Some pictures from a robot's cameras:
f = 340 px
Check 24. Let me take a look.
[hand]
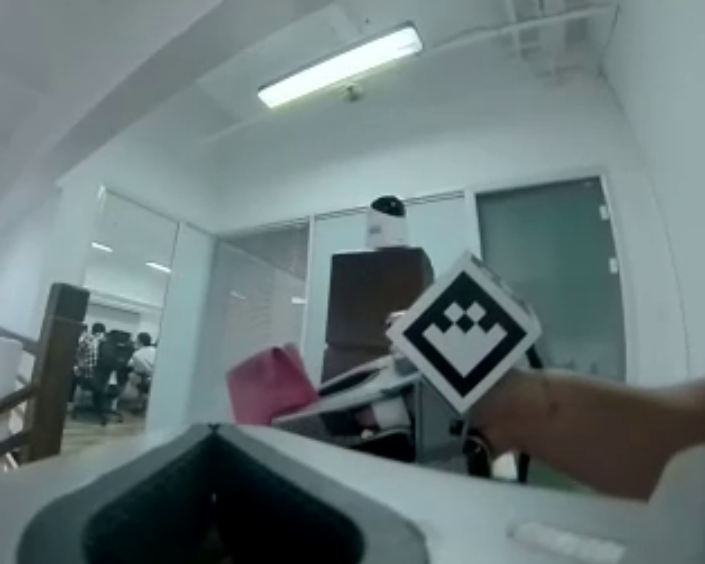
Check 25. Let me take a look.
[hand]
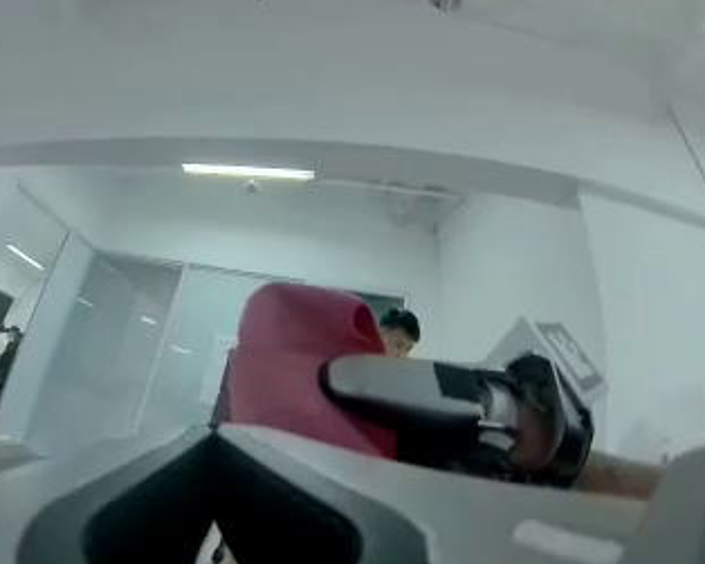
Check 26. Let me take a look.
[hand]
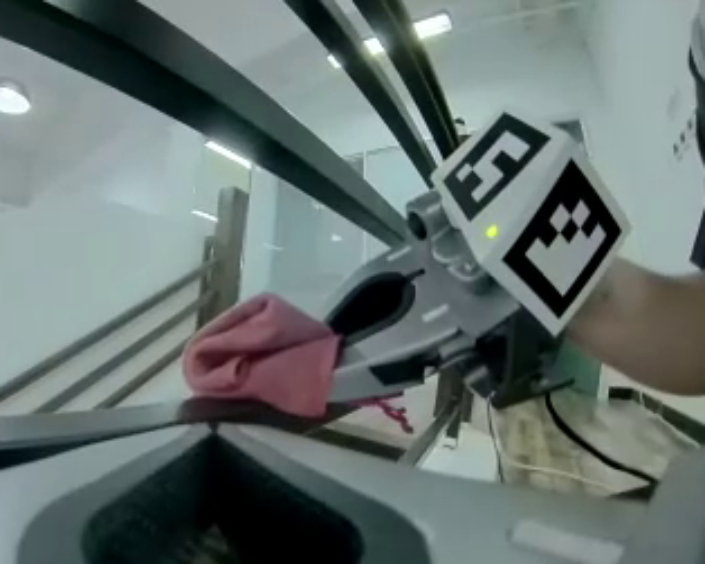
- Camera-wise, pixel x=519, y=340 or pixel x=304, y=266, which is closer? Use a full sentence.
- Comparing pixel x=519, y=340 and pixel x=304, y=266, the smaller distance from the camera belongs to pixel x=519, y=340.
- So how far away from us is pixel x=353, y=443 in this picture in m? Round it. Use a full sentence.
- Relative to the camera, pixel x=353, y=443 sits at a depth of 1.3 m.
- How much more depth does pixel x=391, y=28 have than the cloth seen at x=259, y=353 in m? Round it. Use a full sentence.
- From the camera, pixel x=391, y=28 is more distant than the cloth seen at x=259, y=353 by 0.3 m.
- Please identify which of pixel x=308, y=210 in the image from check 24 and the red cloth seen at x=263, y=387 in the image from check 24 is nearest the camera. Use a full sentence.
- In the depth comparison of pixel x=308, y=210 in the image from check 24 and the red cloth seen at x=263, y=387 in the image from check 24, the closer one is the red cloth seen at x=263, y=387 in the image from check 24.
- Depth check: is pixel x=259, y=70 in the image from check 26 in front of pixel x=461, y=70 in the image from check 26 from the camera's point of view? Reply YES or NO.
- YES
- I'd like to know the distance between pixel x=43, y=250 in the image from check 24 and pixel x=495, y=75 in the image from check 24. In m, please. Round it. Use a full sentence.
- The Euclidean distance from pixel x=43, y=250 in the image from check 24 to pixel x=495, y=75 in the image from check 24 measures 3.5 m.
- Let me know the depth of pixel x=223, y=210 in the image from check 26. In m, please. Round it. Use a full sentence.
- Relative to the camera, pixel x=223, y=210 in the image from check 26 sits at a depth of 1.9 m.
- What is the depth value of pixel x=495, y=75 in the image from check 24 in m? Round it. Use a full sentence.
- The distance between the camera and pixel x=495, y=75 in the image from check 24 comes out to 2.4 m.
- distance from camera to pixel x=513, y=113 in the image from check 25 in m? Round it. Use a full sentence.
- The estimated depth of pixel x=513, y=113 in the image from check 25 from the camera is 1.4 m.
